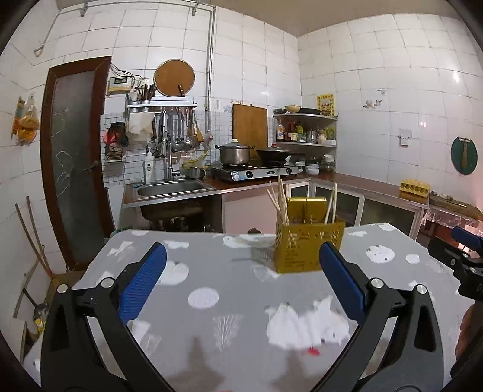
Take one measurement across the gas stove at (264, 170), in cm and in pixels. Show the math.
Real span ≈ 76.2 cm
Edge pixels: (211, 173), (298, 169)
Span in pixels = √((298 − 211)² + (173 − 169)²) = 87 px
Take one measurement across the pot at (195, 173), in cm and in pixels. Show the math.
Real span ≈ 16.4 cm
Edge pixels: (186, 173), (205, 173)
Span in pixels = 205 − 186 = 19 px
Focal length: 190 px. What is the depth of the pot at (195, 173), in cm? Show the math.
Distance = focal length × real span ÷ span in pixels = 190 × 16.4 ÷ 19 = 164.0 cm
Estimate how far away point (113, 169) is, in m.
1.238
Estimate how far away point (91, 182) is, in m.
1.155
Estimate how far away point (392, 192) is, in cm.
111.6
